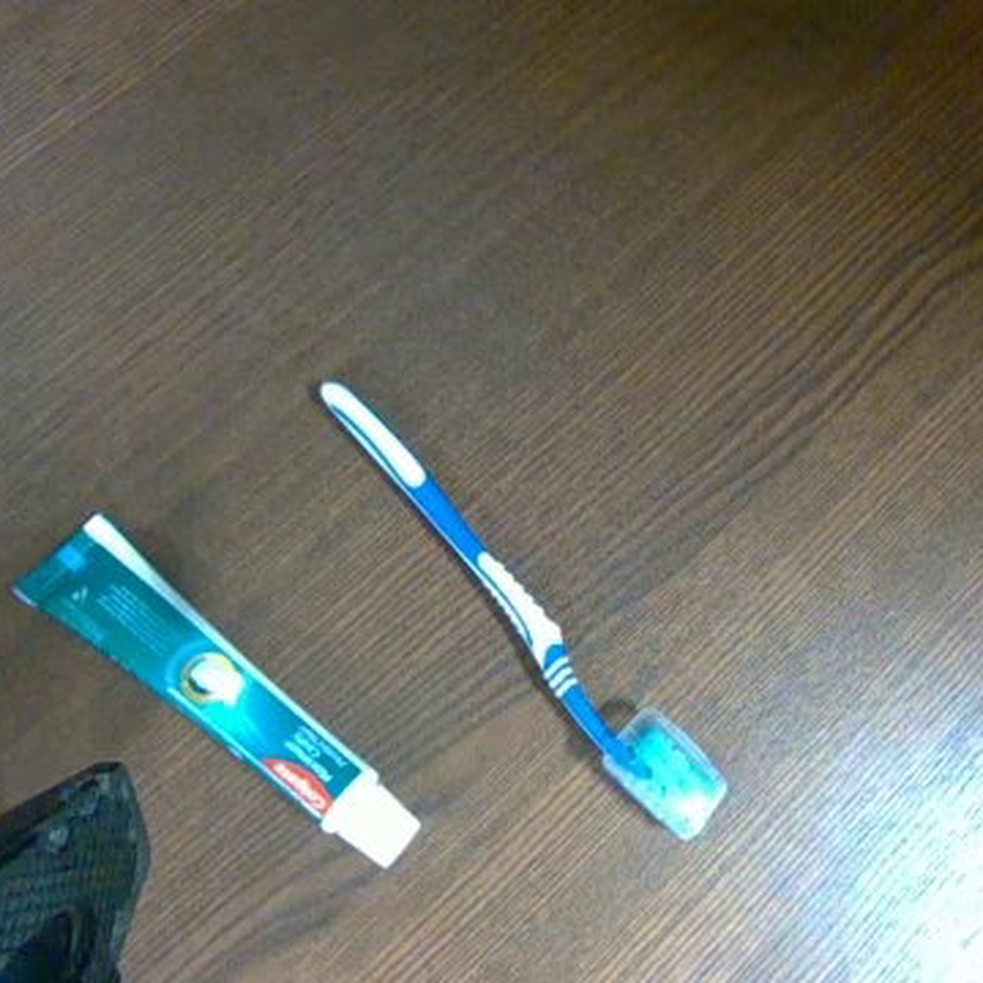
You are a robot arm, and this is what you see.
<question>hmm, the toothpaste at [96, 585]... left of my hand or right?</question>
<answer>It's left for the toothpaste at [96, 585].</answer>
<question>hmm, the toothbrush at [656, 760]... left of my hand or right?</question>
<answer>It's right for the toothbrush at [656, 760].</answer>
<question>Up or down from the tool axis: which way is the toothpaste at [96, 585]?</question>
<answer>It's down.</answer>
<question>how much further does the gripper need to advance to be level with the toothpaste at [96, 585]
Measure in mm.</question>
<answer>Roughly 166 millimeters ahead of the tips.</answer>
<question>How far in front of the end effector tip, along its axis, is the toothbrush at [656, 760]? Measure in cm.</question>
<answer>Approximately 14 centimeters.</answer>
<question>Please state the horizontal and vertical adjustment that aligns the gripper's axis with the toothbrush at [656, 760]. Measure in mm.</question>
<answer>Shift 27 millimeters right and 117 millimeters down.</answer>
